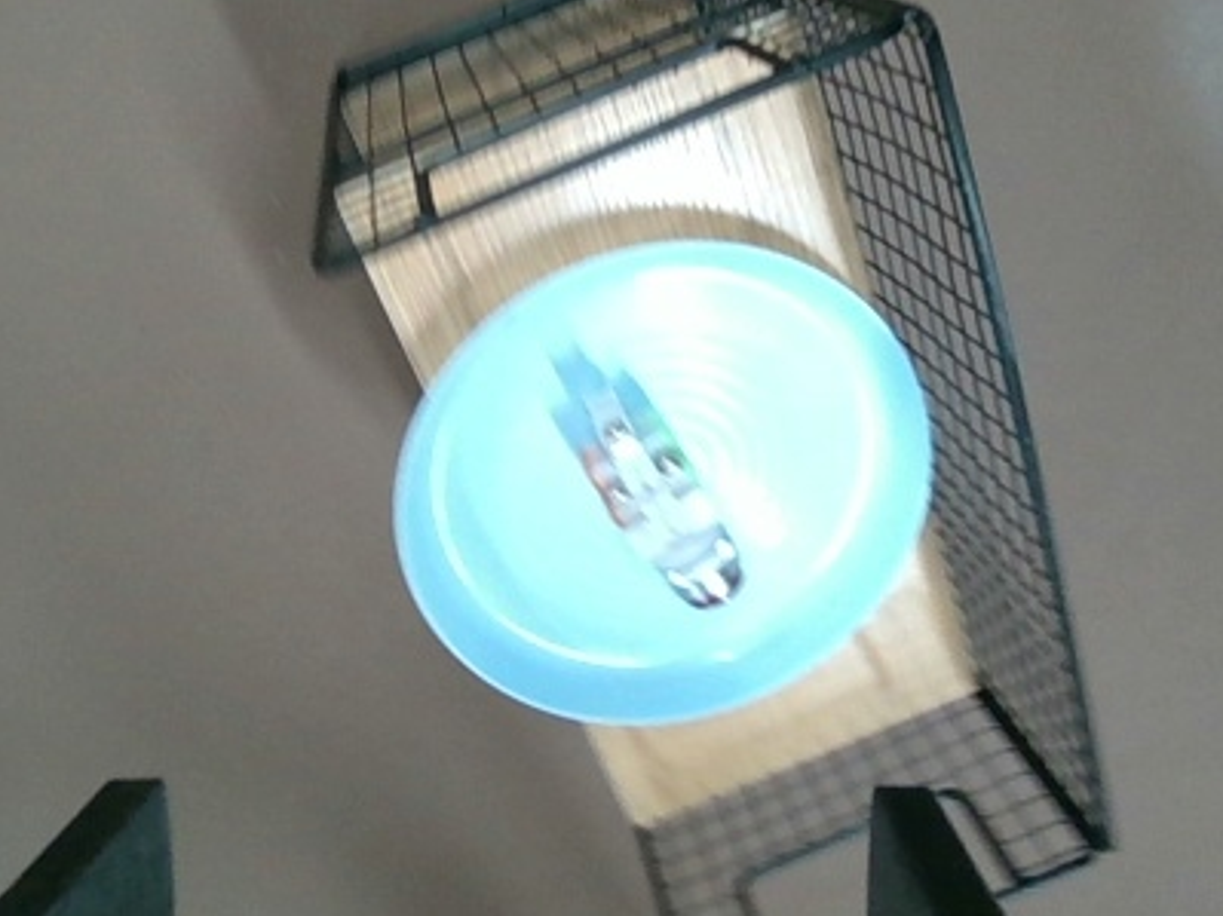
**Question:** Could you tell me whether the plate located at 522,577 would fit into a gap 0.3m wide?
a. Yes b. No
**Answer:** a

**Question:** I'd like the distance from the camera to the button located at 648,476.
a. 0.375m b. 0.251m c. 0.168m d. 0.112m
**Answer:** a

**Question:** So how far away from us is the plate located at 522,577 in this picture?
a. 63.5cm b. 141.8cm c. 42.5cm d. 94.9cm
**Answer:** c

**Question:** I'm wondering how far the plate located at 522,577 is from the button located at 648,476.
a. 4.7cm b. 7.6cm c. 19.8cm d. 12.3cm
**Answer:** b

